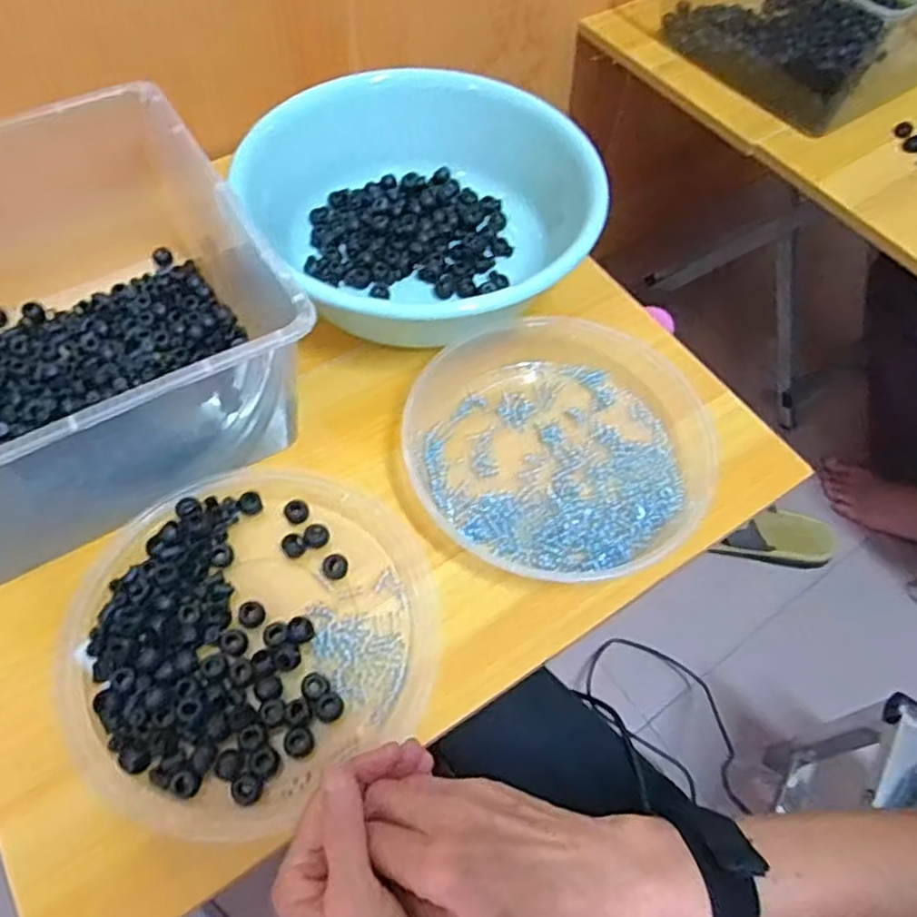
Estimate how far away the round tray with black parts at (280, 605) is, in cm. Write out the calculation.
Opposite edges: (58, 649), (440, 649)
True size ≈ 25.2 cm
Size in pixels = 440 − 58 = 382 px
Focal length ≈ 700 px
Depth = focal length × true size / size in pixels = 700 × 25.2 / 382 = 46.2 cm
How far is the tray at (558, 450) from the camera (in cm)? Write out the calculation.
Opposite edges: (399, 446), (718, 446)
True size ≈ 24.7 cm
Size in pixels = 718 − 399 = 319 px
Depth = focal length × true size / size in pixels = 700 × 24.7 / 319 = 54.2 cm
